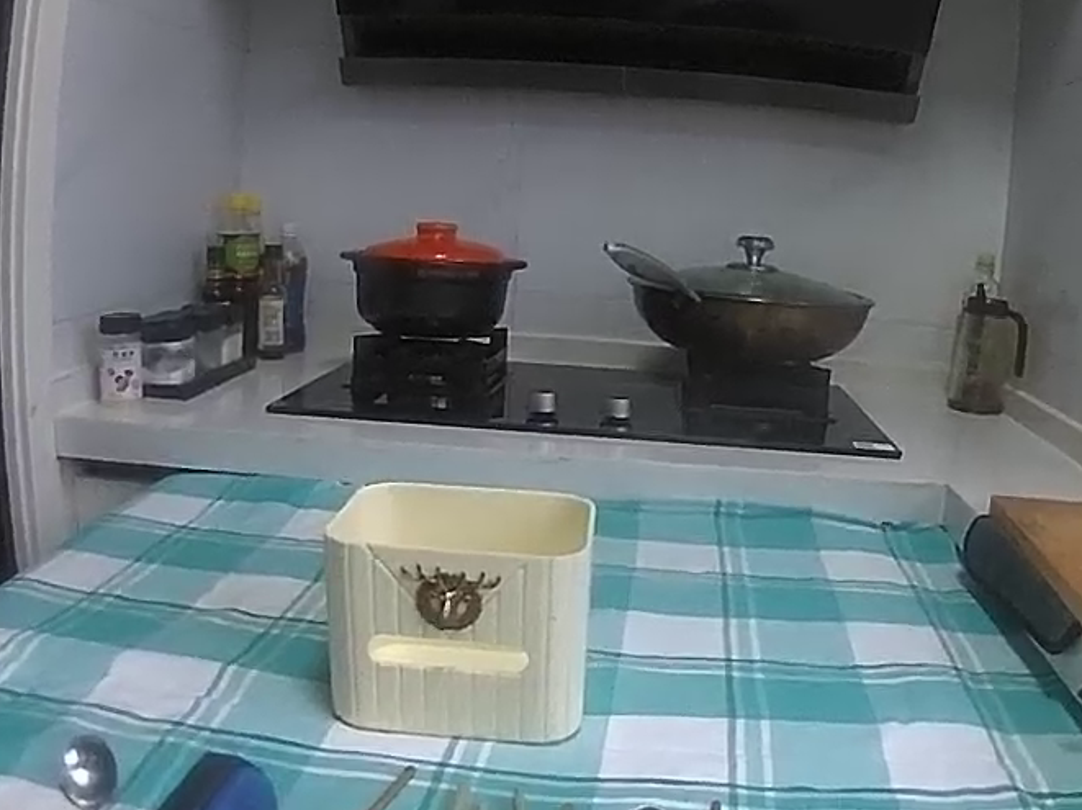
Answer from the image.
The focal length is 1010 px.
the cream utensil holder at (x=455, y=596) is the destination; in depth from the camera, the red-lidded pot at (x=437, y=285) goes closer
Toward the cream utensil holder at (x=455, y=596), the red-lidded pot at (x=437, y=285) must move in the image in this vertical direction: down.
